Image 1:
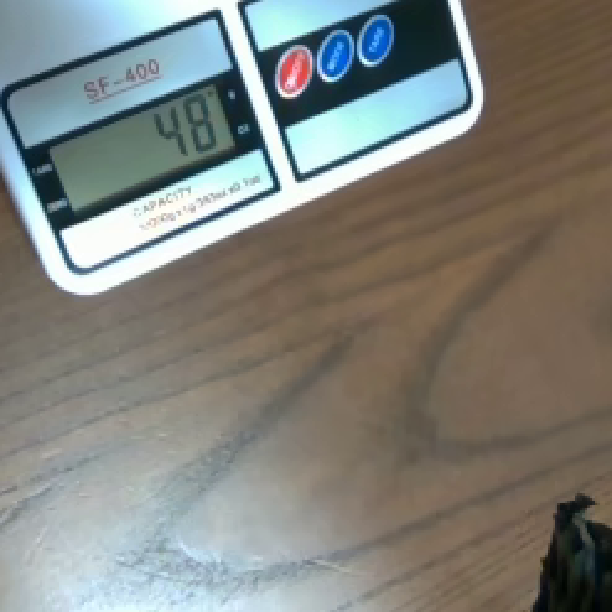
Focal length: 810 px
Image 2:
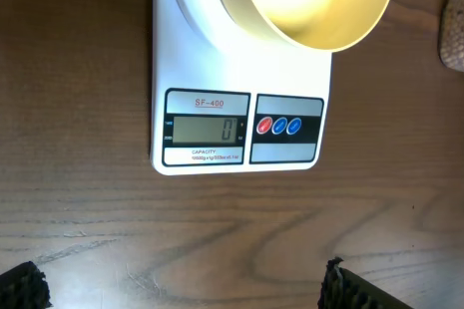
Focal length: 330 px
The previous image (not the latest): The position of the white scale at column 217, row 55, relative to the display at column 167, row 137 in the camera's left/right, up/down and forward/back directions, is 0.014 m right, 0.024 m up and 0.001 m forward.
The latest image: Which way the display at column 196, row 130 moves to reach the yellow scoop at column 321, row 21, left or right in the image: right.
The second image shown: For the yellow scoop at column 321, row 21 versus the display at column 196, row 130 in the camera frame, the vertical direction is up.
